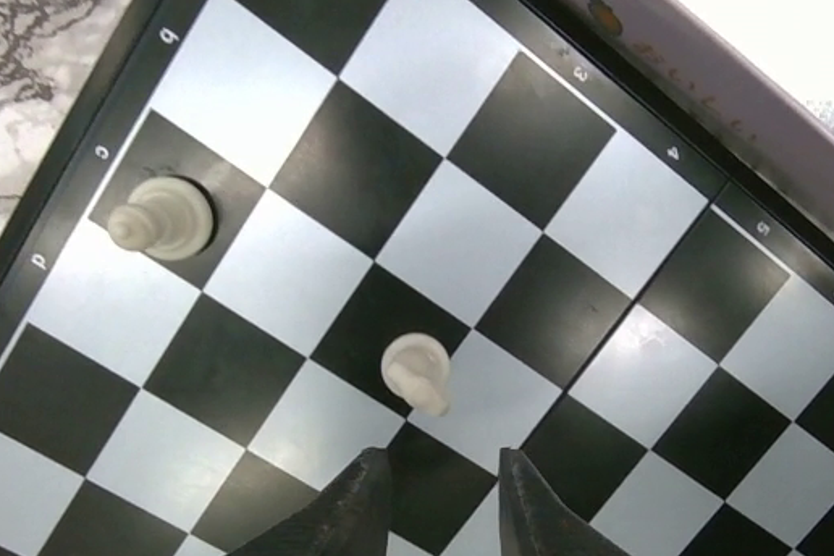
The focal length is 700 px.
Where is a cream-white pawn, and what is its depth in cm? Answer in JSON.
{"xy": [416, 364], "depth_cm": 18.1}
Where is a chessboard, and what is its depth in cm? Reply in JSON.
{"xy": [472, 194], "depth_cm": 17.9}
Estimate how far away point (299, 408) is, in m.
0.191
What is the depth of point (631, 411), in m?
0.202
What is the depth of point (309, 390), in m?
0.190
